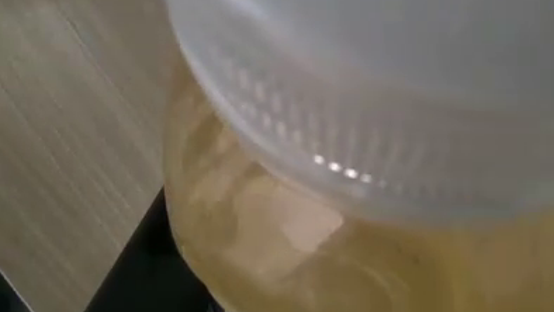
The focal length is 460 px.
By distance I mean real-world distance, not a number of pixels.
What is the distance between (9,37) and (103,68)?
0.07m

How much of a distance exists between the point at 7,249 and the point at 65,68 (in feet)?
0.45

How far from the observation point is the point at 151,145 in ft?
1.21

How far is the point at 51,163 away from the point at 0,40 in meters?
0.10

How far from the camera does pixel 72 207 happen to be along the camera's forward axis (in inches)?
13.26

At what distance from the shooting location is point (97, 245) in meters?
0.34

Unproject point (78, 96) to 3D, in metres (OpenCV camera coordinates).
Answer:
(-0.150, -0.046, 0.361)

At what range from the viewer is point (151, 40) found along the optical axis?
396 mm

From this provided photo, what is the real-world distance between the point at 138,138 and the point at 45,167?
66 millimetres

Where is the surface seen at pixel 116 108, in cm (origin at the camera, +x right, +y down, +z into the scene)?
(-12.4, -3.7, 36.7)

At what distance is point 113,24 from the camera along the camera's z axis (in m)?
0.39

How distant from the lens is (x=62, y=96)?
356 mm

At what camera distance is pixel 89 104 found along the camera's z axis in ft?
1.19

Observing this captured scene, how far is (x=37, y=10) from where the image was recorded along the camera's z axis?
1.212ft

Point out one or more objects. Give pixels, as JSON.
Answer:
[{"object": "pale yellow plastic jar", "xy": [385, 287]}]
